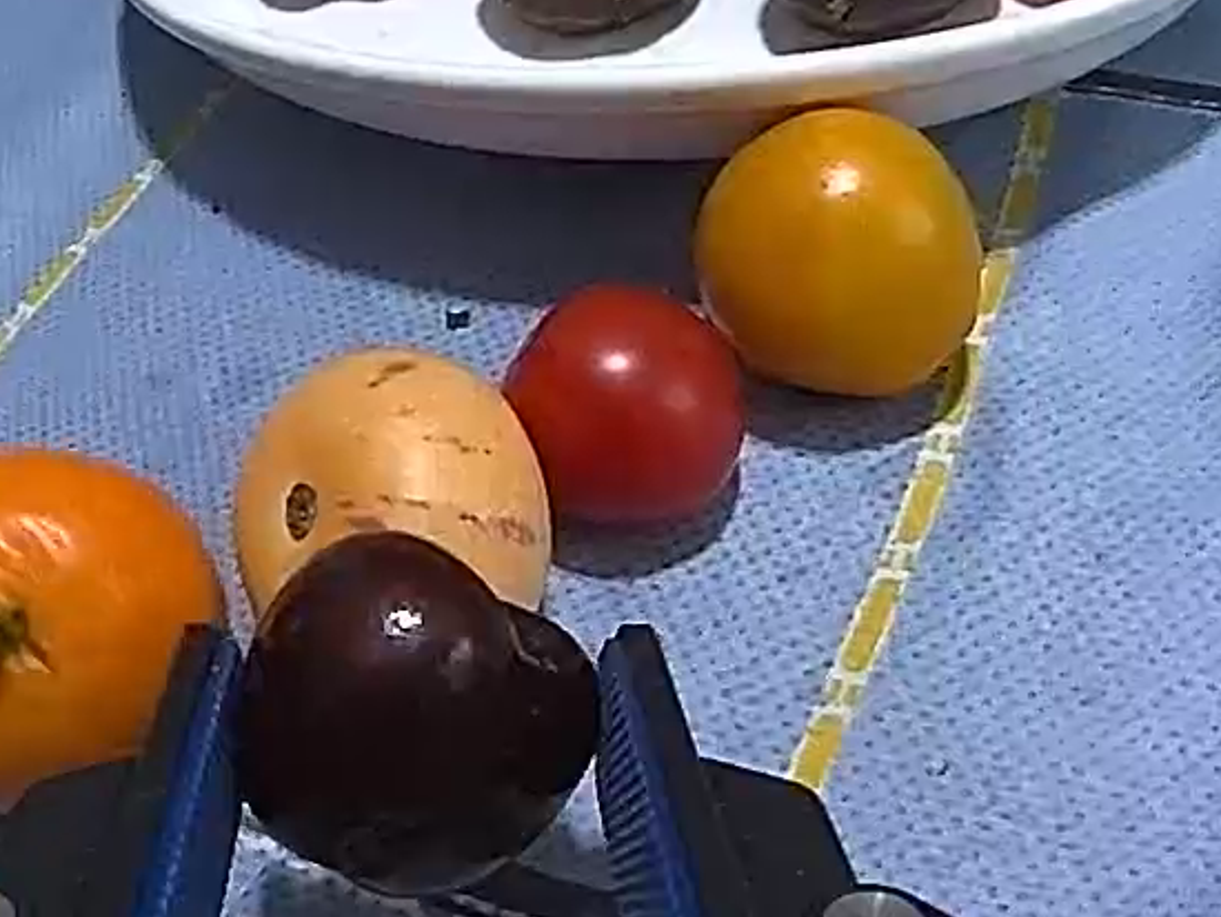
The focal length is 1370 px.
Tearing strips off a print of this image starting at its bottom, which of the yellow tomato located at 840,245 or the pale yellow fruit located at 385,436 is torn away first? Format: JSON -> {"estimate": "the pale yellow fruit"}
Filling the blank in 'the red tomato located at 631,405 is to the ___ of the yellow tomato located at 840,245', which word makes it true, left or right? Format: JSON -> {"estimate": "left"}
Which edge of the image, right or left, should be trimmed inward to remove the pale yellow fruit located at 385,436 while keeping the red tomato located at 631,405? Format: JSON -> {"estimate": "left"}
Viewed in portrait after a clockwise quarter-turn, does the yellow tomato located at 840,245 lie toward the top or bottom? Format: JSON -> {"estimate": "bottom"}
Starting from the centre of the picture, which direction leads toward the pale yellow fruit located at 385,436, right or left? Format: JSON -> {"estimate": "left"}
